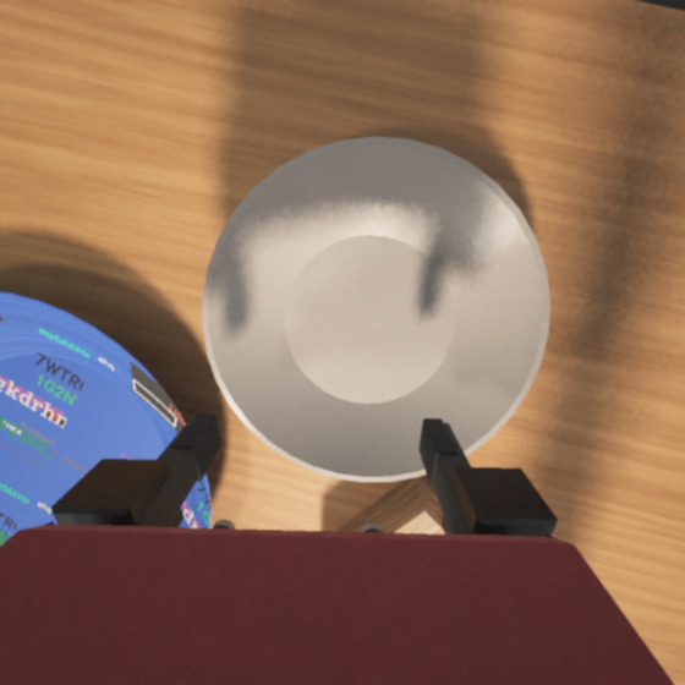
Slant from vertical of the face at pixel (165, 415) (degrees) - 60 deg
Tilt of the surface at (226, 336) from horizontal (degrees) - 35 deg
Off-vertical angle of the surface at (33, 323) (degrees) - 60 deg
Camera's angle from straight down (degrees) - 12 deg
